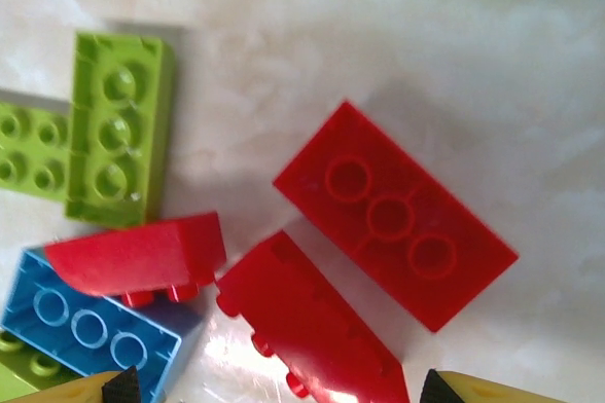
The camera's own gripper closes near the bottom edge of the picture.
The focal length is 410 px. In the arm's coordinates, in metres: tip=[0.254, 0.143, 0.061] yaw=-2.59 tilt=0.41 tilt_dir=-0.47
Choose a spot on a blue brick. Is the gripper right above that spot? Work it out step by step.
Blue brick: pixel (85, 327)
Spot straight below the gripper: (297, 350)
Error right in the image ≈ -0.078 m
Error up in the image ≈ -0.001 m
Image right, in the arm's axes = (cos(yaw), sin(yaw)) = (cos(-2.59), sin(-2.59)) = (-0.852, -0.524)
Image up, in the arm's axes = (-sin(yaw), cos(yaw)) = (0.524, -0.852)
Move = error right · image right + error up · image up = -0.078 · (-0.852, -0.524) + (-0.001) · (0.524, -0.852) = (0.066, 0.042) m
Goal = tip + move = (0.254, 0.143) + (0.066, 0.042) = (0.320, 0.185) m
Distance to move = √(0.066² + 0.042²) = 0.078 m
Lined up (within 0.02 m)? 0.078 ≥ 0.02, so no
